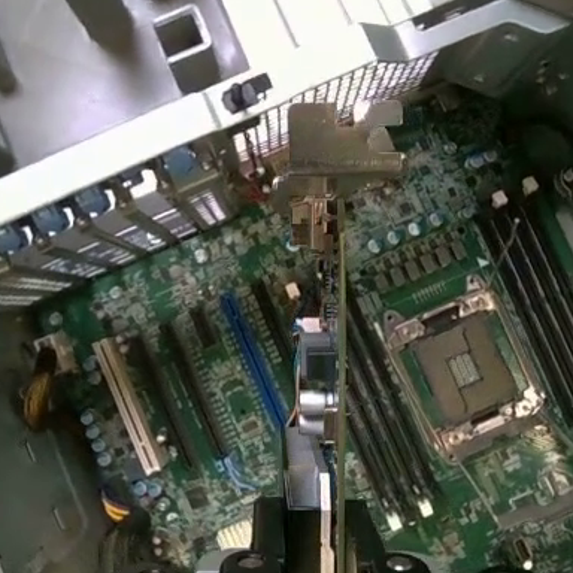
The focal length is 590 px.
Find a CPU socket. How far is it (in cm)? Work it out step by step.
Location: (460, 357)
Edges: (437, 309), (496, 438)
Apparent size = sqrt((496 - 437)^2 + (438 - 309)^2) = 142 px
Real size: about 8.4 cm
Distance = focal length * real size / apparent size = 590 * 8.4 / 142 = 34.9 cm
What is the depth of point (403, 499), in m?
0.352
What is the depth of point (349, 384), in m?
0.360
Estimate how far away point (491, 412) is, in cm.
35.5
